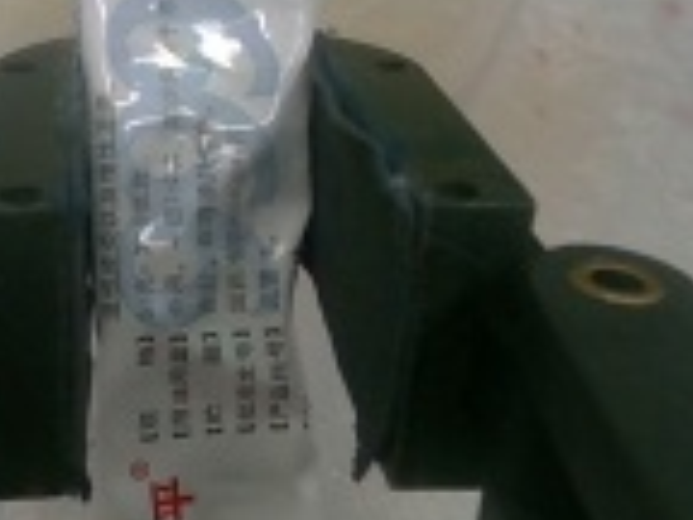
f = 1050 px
If you stretched a string from point (36, 93) straight to the silver tube at (194, 175), how long would it be, in meters?
roughly 0.017 m
Camera distance of point (608, 392), in meters?
roughly 0.069 m
From where this photo was taken, how far away is point (36, 93), in meters?
roughly 0.093 m
between the silver tube at (194, 175) and point (656, 353) which is further from camera
the silver tube at (194, 175)
How far away from the viewer does point (238, 262) sit, in meters?
roughly 0.100 m
depth check: point (132, 387) beyond point (599, 223)?
no
What's the z-distance of point (642, 60) from the camera, in meters?
roughly 0.193 m
